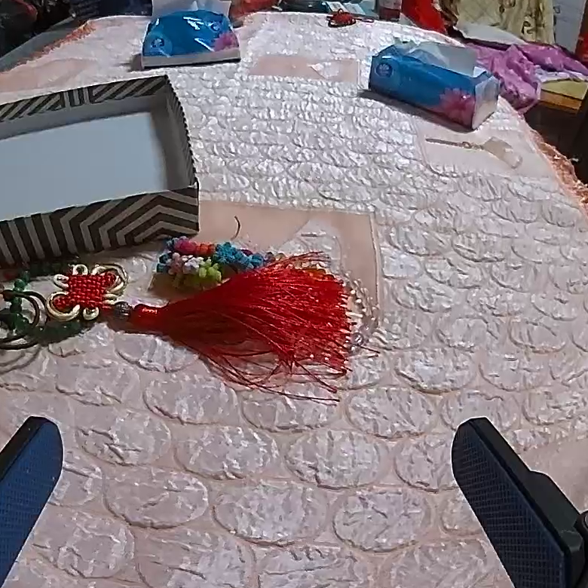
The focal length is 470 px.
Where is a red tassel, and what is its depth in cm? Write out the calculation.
Location: (273, 321)
Endpoints: (129, 318), (350, 322)
Apparent size = √((350 − 129)² + (322 − 318)²) = 221 px
True size ≈ 11.6 cm
Depth = focal length × true size ÷ apparent size = 470 × 11.6 ÷ 221 = 24.7 cm
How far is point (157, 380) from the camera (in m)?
0.220
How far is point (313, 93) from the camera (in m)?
0.486
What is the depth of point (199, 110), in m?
0.447
